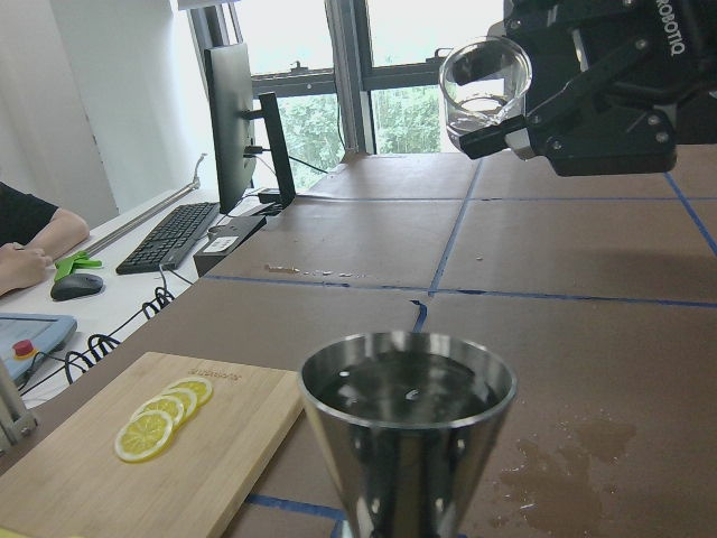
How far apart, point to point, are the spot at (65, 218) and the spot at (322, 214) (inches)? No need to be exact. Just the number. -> 30
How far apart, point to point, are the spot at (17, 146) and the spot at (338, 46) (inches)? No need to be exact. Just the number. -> 66
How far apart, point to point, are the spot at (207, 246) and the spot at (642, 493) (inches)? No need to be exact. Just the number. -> 36
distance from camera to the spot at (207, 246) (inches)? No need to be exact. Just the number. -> 44
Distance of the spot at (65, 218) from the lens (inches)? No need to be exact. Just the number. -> 55
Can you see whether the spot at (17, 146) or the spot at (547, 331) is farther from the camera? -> spot at (17, 146)
